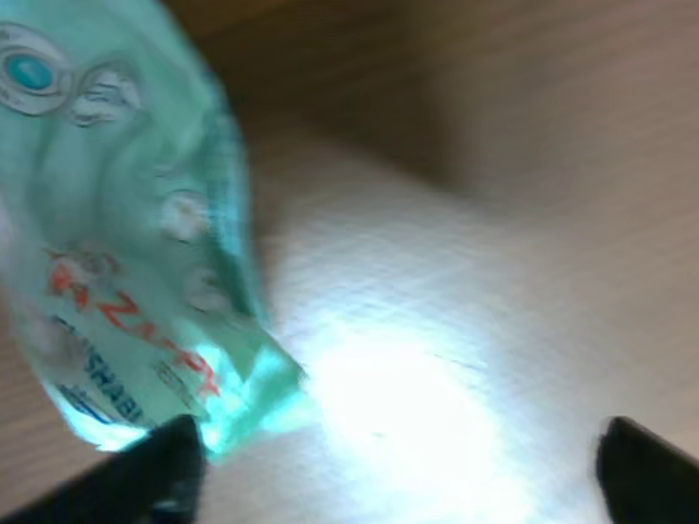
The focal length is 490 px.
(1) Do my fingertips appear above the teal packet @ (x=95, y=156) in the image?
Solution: no
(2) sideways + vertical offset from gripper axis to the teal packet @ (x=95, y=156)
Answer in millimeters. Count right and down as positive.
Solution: [-54, -52]
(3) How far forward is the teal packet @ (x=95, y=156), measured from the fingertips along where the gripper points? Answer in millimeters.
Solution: 17
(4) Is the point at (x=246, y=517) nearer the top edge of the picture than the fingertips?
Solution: no
